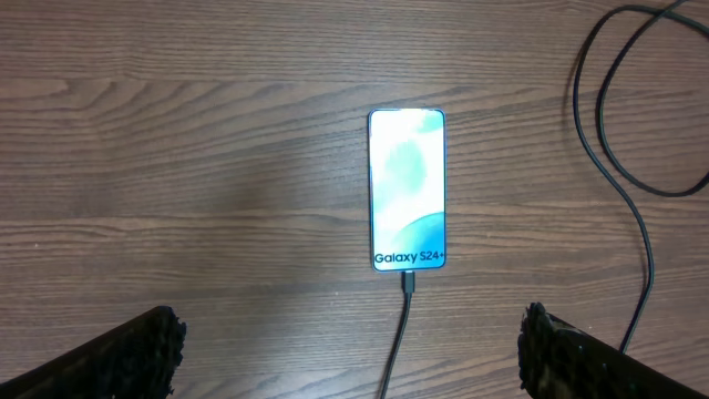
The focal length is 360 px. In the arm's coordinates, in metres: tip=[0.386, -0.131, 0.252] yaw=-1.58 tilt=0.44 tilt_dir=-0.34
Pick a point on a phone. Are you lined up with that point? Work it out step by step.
Phone: pixel (407, 131)
Where the gripper would land: (314, 224)
Error right in the picture ≈ 0.088 m
Error up in the picture ≈ 0.091 m
Picture right, in the arm's axes = (cos(yaw), sin(yaw)) = (cos(-1.58), sin(-1.58)) = (-0.009, -1.000)
Picture up, in the arm's axes = (-sin(yaw), cos(yaw)) = (1.000, -0.009)
Move = error right × picture right + error up × picture up = 0.088 × (-0.009, -1.000) + 0.091 × (1.000, -0.009) = (0.090, -0.089) m
Goal = tip + move = (0.386, -0.131) + (0.090, -0.089) = (0.476, -0.220) m
Length of the move = √(0.090² + (-0.089)²) = 0.127 m
Lined up (within 0.02 m)? 0.127 ≥ 0.02, so no
